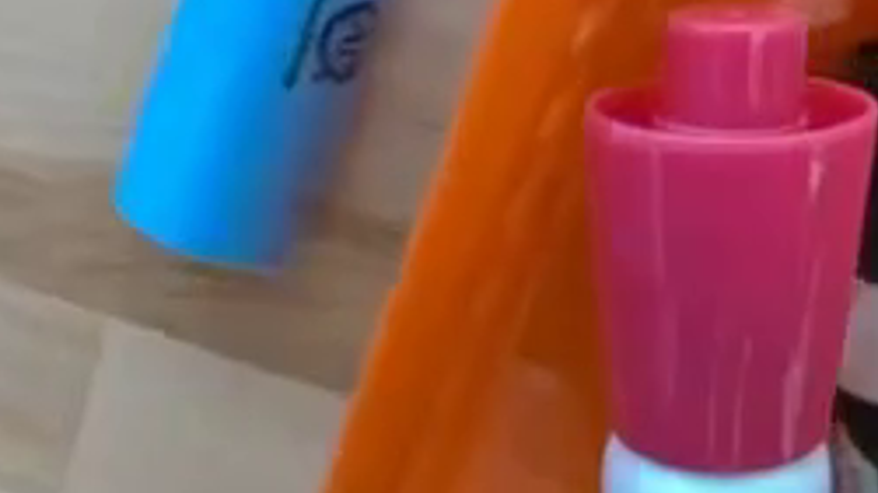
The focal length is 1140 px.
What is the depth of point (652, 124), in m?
0.074
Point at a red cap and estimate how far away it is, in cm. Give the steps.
Location: (732, 148)
Edges: (731, 8), (731, 470)
Size in pixels = 470 - 8 = 462 px
Physical size ≈ 2.9 cm
Distance from the camera = focal length × physical size / size in pixels = 1140 × 2.9 / 462 = 7.2 cm
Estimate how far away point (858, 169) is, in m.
0.070
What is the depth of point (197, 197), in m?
0.118
